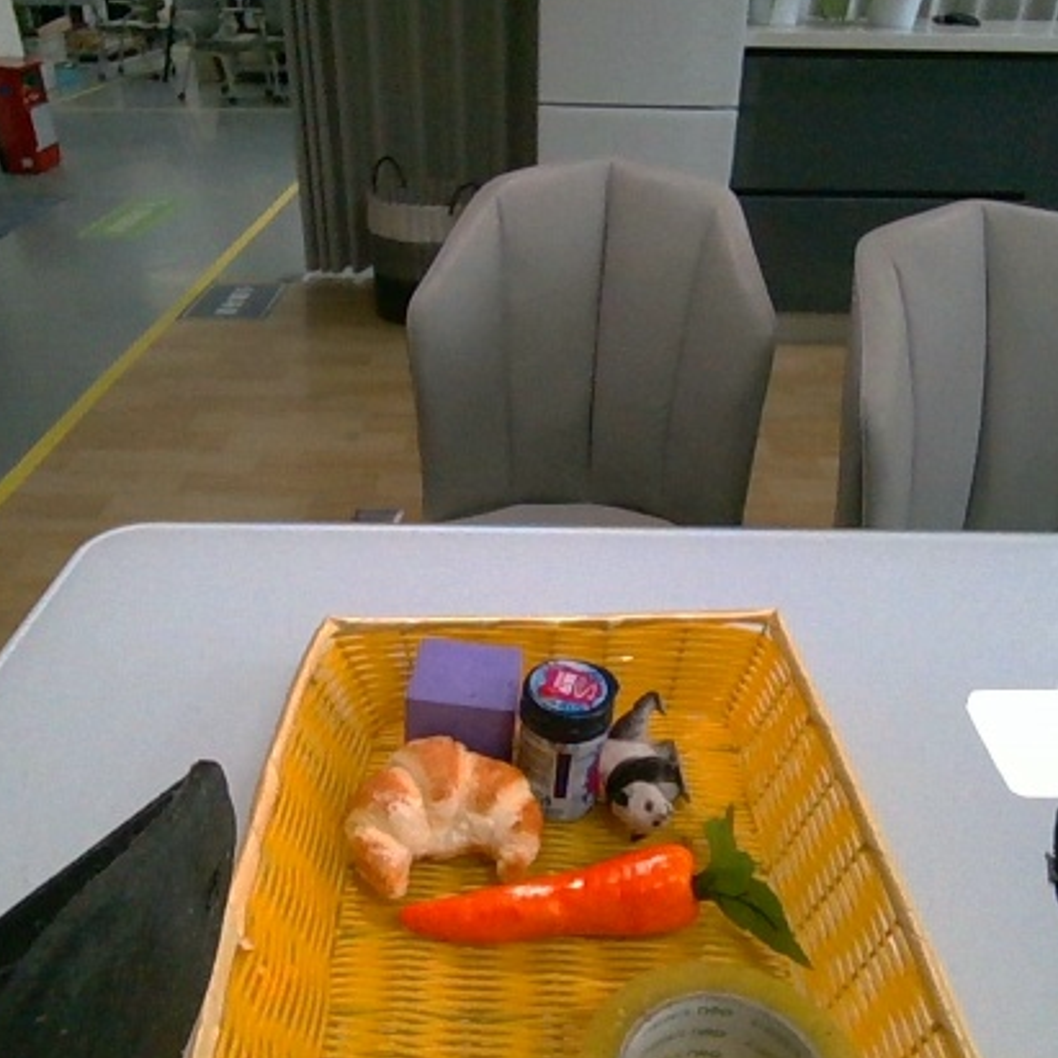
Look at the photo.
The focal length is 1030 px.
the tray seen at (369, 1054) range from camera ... 42.5 centimetres
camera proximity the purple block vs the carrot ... The carrot
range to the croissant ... 50.1 centimetres
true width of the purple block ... 5.7 centimetres
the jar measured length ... 8.3 centimetres
